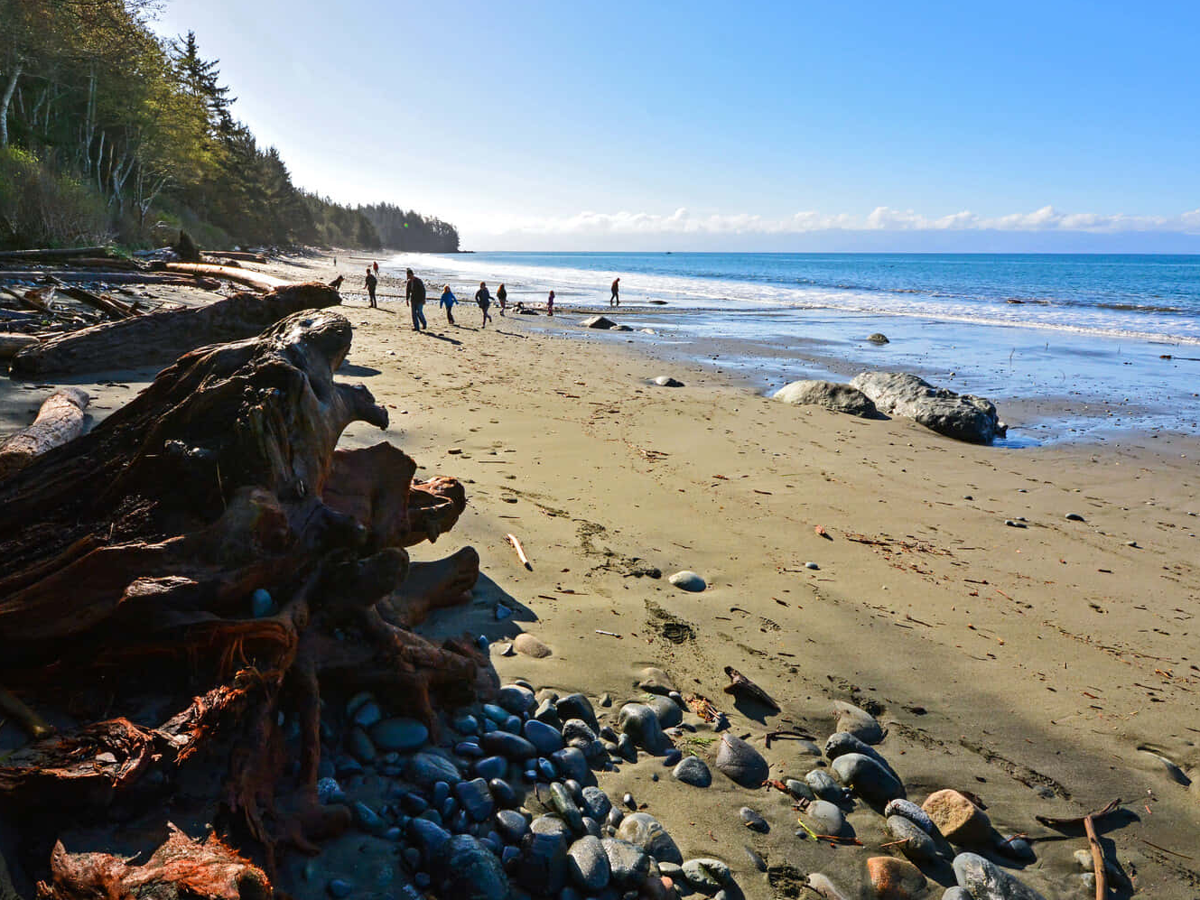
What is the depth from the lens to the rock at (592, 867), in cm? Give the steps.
Edges: (590, 835), (590, 891)
Real size across the line of sight ~ 21.1 cm
Size in the image = 891 - 835 = 56 px
Focal length ~ 690 px
Distance from the camera = focal length * real size / size in the image = 690 * 21.1 / 56 = 260.0 cm
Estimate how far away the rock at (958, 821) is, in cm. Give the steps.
Edges: (939, 790), (982, 846)
Real size across the line of sight ~ 32.2 cm
Size in the image = sqrt((982 - 939)**2 + (846 - 790)**2) = 71 px
Distance from the camera = focal length * real size / size in the image = 690 * 32.2 / 71 = 312.9 cm
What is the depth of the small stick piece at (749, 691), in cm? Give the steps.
Edges: (723, 669), (781, 710)
Real size across the line of sight ~ 40.8 cm
Size in the image = sqrt((781 - 723)**2 + (710 - 669)**2) = 71 px
Distance from the camera = focal length * real size / size in the image = 690 * 40.8 / 71 = 396.5 cm
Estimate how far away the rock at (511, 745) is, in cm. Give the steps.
Edges: (480, 739), (536, 753)
Real size across the line of sight ~ 26.3 cm
Size in the image = sqrt((536 - 480)**2 + (753 - 739)**2) = 58 px
Distance from the camera = focal length * real size / size in the image = 690 * 26.3 / 58 = 312.9 cm
